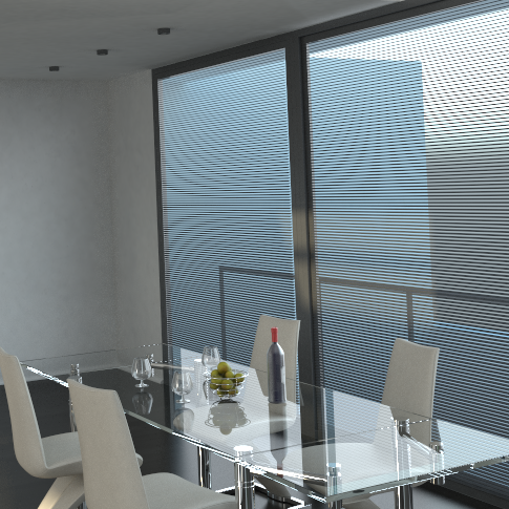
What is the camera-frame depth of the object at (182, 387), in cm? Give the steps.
Edge pixels: (183, 368), (181, 403)
True span across the line of sight ≈ 15.4 cm
Apparent span = √((183 − 181)² + (403 − 368)²) = 35 px
Focal length ≈ 930 px
Depth = focal length × true span ÷ apparent span = 930 × 15.4 ÷ 35 = 409.2 cm
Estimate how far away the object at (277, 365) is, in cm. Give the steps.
Edge pixels: (274, 326), (277, 403)
True span across the line of sight ≈ 33.8 cm
Apparent span = √((277 − 274)² + (403 − 326)²) = 77 px
Depth = focal length × true span ÷ apparent span = 930 × 33.8 ÷ 77 = 408.2 cm
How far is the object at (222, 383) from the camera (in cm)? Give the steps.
Edge pixels: (203, 384), (244, 386)
True span across the line of sight ≈ 18.5 cm
Apparent span = √((244 − 203)² + (386 − 384)²) = 41 px
Depth = focal length × true span ÷ apparent span = 930 × 18.5 ÷ 41 = 419.6 cm
